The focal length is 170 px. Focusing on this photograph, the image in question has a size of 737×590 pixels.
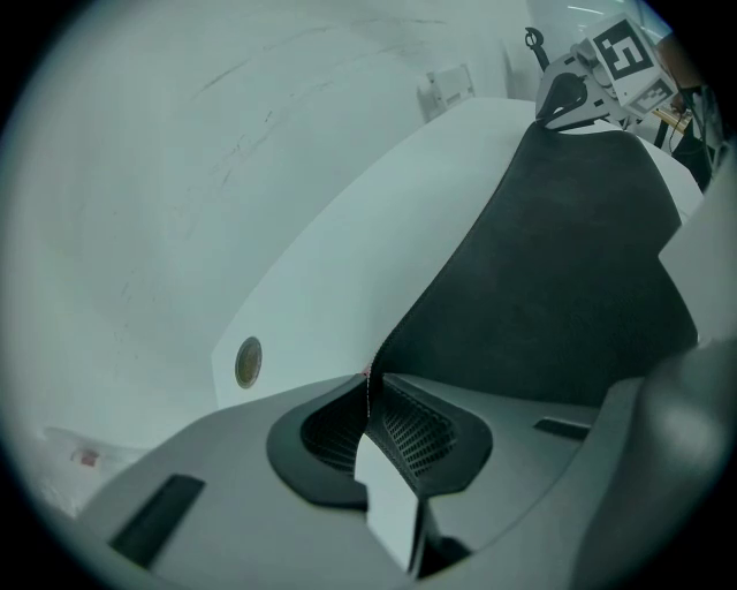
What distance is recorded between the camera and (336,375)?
13.7cm

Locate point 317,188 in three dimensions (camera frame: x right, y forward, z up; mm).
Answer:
(-124, 363, 244)

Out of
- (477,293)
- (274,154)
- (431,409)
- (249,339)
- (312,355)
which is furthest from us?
(274,154)

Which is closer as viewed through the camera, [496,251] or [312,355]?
[496,251]

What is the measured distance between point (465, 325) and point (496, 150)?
0.826ft

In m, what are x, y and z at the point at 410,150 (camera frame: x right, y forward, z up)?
(0.071, 0.252, 0.250)

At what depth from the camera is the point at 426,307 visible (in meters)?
0.129

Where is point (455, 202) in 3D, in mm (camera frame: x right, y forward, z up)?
(90, 161, 96)

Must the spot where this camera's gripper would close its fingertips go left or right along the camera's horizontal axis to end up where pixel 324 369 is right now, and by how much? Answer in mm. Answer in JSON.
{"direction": "left", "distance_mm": 49}

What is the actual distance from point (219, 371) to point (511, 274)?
16.09 inches

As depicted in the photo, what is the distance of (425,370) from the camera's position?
0.382ft

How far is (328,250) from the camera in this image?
214mm

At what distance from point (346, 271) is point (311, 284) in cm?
4.9

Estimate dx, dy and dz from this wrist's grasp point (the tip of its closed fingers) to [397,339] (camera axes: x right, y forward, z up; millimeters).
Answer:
(12, 16, 18)

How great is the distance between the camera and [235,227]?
0.939ft

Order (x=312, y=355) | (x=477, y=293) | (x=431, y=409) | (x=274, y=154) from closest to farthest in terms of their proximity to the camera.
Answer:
(x=431, y=409)
(x=477, y=293)
(x=312, y=355)
(x=274, y=154)

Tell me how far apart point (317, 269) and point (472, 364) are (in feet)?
0.621

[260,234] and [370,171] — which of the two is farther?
[260,234]

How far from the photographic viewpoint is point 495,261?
0.127 m

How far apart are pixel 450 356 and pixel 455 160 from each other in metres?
0.248

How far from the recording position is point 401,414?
87mm

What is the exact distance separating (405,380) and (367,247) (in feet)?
0.456

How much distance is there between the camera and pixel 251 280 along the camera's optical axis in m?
0.356

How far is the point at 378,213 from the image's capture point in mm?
205

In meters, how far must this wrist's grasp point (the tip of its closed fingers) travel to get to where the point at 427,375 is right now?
0.035

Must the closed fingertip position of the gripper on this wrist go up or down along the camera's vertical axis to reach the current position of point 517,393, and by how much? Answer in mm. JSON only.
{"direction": "down", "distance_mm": 23}

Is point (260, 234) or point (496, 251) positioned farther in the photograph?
point (260, 234)
